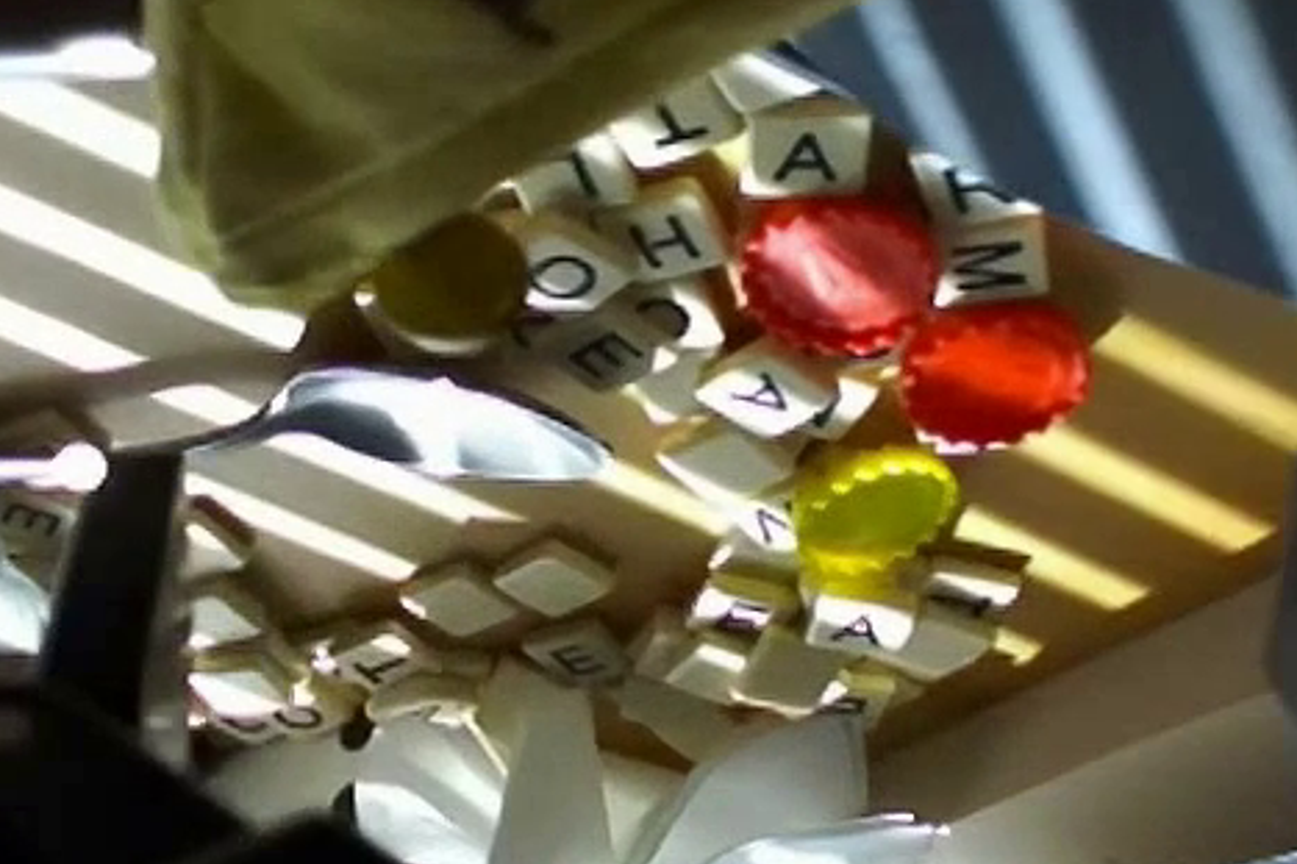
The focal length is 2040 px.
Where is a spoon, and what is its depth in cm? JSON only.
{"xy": [442, 426], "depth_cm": 36.8}
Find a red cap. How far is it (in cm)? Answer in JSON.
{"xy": [837, 259], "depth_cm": 32.7}
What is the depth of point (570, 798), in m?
0.445
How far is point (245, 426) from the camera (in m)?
0.385
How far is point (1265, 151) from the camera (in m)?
0.242
